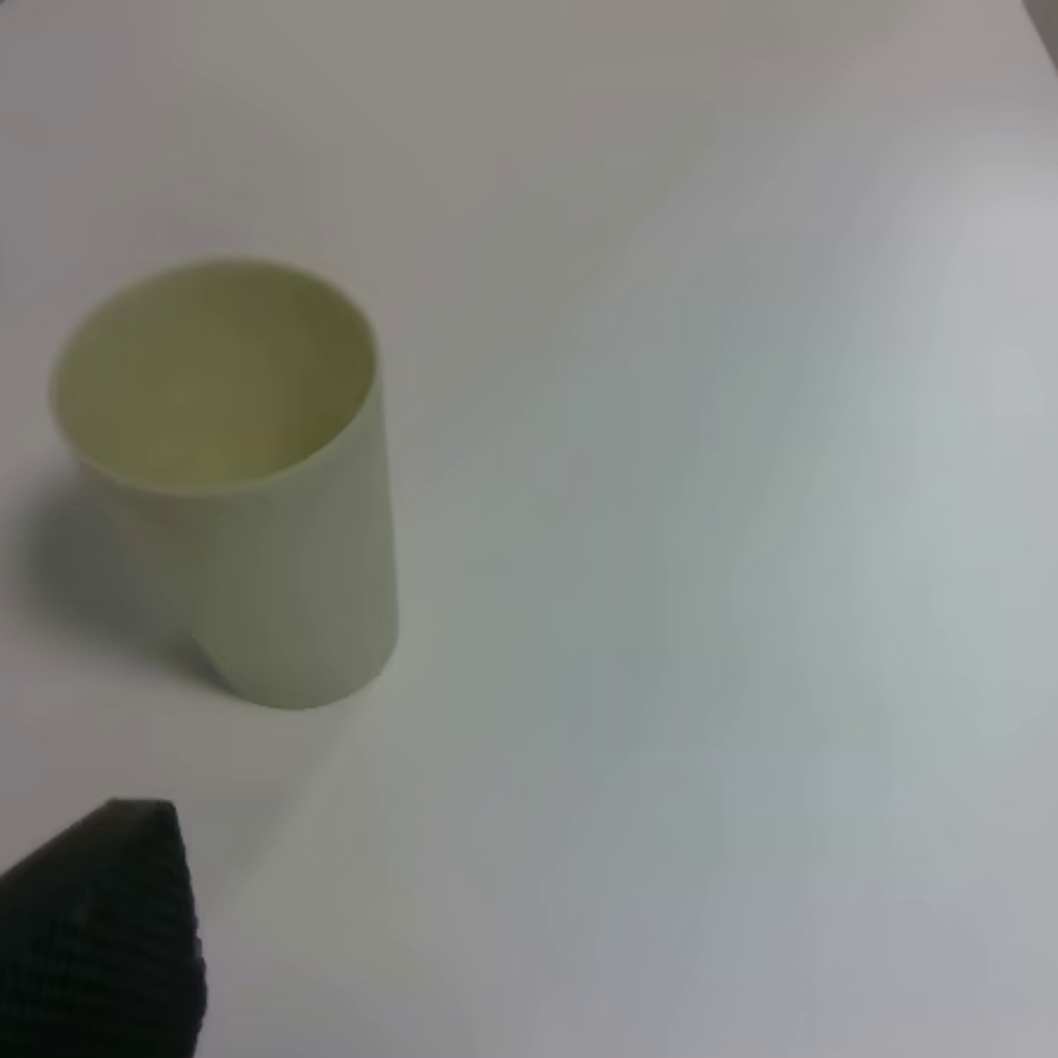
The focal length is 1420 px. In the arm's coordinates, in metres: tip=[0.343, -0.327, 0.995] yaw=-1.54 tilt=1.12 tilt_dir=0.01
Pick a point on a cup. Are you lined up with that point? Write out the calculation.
Cup: pixel (214, 397)
Spot straight below the gripper: below the image
Error right in the image: about -0.113 m
Error up in the image: about 0.209 m
Image right, in the arm's axes = (cos(yaw), sin(yaw)) = (cos(-1.54), sin(-1.54)) = (0.031, -1.000)
Image up, in the arm's axes = (-sin(yaw), cos(yaw)) = (1.000, 0.031)
Move = error right * image right + error up * image up = -0.113 * (0.031, -1.000) + 0.209 * (1.000, 0.031) = (0.205, 0.119) m
Goal = tip + move = (0.343, -0.327) + (0.205, 0.119) = (0.548, -0.208) m
Distance to move = sqrt(0.205^2 + 0.119^2) = 0.237 m
Lined up (within 0.02 m)? 0.237 >= 0.02, so no
